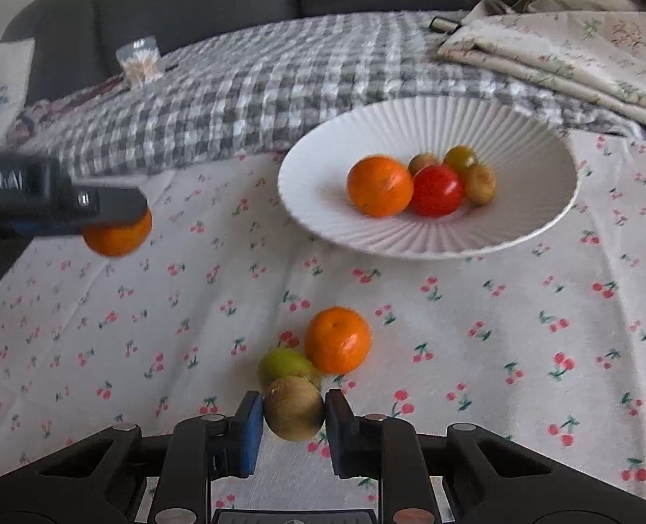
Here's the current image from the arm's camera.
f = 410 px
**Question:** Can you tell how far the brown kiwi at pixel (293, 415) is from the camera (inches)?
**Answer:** roughly 4.7 inches

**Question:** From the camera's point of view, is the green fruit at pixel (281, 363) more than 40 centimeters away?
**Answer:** no

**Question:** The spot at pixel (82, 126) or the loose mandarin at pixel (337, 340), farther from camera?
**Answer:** the spot at pixel (82, 126)

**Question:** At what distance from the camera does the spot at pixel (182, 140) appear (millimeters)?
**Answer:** roughly 426 millimeters

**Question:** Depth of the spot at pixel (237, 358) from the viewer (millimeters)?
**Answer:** roughly 229 millimeters

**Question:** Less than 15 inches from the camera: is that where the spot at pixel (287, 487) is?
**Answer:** yes

